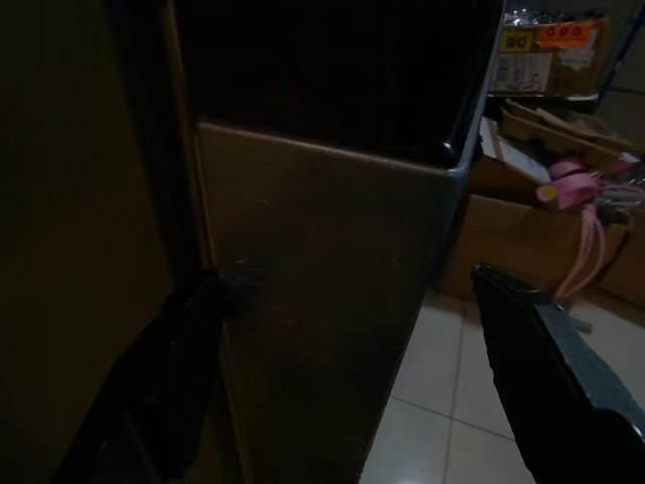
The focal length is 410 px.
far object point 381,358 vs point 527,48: Point 527,48.
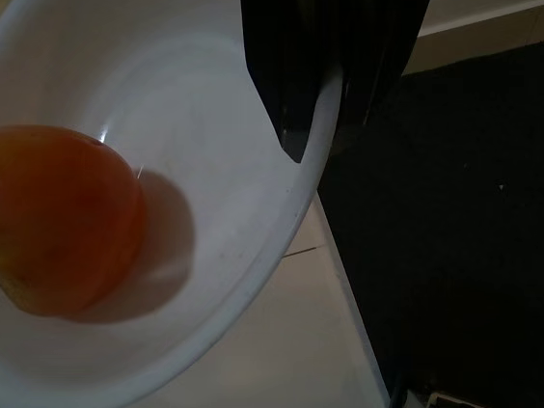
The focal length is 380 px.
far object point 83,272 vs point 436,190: Point 436,190.
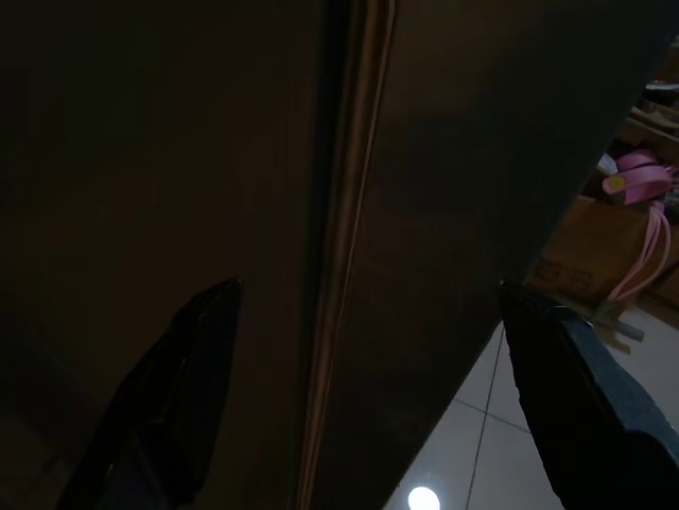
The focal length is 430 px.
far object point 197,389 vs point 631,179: Point 631,179.
